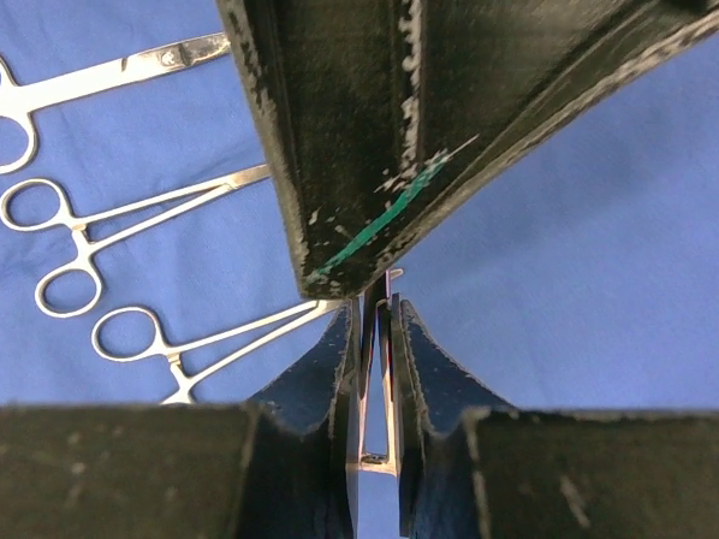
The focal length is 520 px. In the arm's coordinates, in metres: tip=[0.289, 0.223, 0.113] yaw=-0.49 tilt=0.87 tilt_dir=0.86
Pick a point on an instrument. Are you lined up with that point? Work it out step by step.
Instrument: pixel (16, 100)
Where the gripper would land if it went straight down: (328, 279)
Error right in the image ≈ -0.130 m
Error up in the image ≈ 0.077 m
Image right, in the arm's axes = (cos(yaw), sin(yaw)) = (cos(-0.49), sin(-0.49)) = (0.882, -0.471)
Image up, in the arm's axes = (-sin(yaw), cos(yaw)) = (0.471, 0.882)
Move = error right × image right + error up × image up = -0.130 × (0.882, -0.471) + 0.077 × (0.471, 0.882) = (-0.078, 0.129) m
New position = tip + move = (0.289, 0.223) + (-0.078, 0.129) = (0.211, 0.352) m
Length of the move = √((-0.078)² + 0.129²) = 0.151 m
Lined up (within 0.02 m)? 0.151 ≥ 0.02, so no
